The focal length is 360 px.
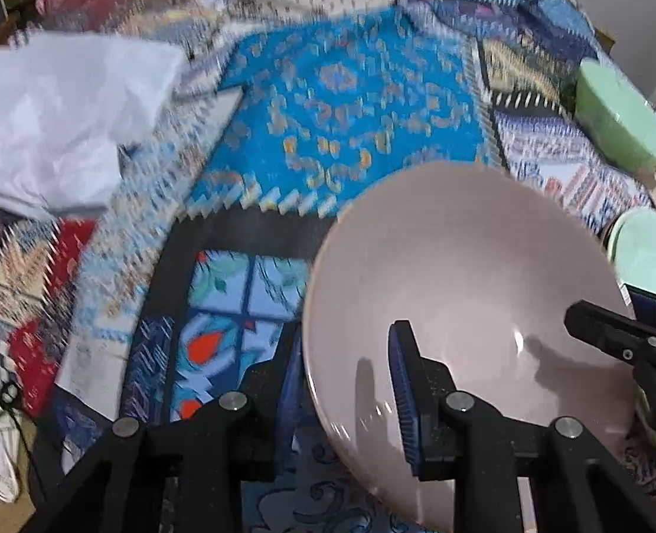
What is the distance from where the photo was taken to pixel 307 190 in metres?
0.19

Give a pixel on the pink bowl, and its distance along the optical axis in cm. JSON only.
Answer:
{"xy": [459, 308], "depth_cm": 15.9}

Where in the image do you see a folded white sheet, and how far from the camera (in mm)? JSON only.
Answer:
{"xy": [49, 126], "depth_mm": 351}

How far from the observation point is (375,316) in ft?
0.48

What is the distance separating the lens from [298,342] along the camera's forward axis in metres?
0.11

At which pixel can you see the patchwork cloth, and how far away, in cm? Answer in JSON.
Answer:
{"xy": [349, 108], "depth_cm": 23.0}

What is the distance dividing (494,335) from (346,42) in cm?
24.6

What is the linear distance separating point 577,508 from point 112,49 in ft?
1.89

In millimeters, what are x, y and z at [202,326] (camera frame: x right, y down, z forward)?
(-58, 28, 160)

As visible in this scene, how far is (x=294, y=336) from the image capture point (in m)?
0.11

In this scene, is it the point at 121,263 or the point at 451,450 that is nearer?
the point at 451,450

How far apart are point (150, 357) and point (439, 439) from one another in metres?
0.14

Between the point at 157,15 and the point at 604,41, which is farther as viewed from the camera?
the point at 604,41

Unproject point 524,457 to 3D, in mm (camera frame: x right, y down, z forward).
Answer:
(42, 42, 62)

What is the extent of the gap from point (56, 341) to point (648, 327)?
39.5cm

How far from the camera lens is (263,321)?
0.525ft

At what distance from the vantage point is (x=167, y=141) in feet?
0.89

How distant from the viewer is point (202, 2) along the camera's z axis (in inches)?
21.66

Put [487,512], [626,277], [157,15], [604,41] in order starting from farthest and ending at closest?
[604,41], [157,15], [626,277], [487,512]

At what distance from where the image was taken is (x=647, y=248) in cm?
19.6
